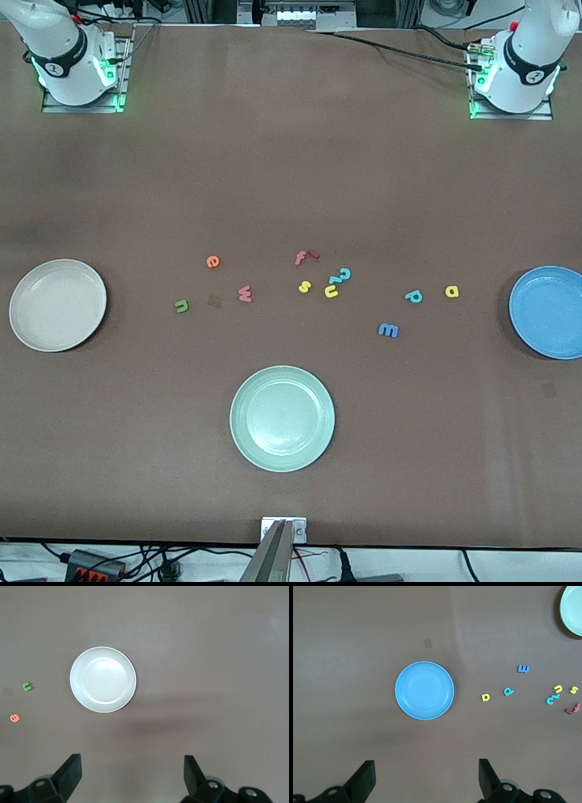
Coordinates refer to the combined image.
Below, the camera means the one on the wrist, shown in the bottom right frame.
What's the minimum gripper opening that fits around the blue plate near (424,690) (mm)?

198 mm

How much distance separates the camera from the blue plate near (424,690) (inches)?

The camera is 23.8 in from the blue plate near (424,690).

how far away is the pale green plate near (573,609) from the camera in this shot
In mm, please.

Approximately 556 mm.

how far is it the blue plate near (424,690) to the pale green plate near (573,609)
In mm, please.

roughly 546 mm

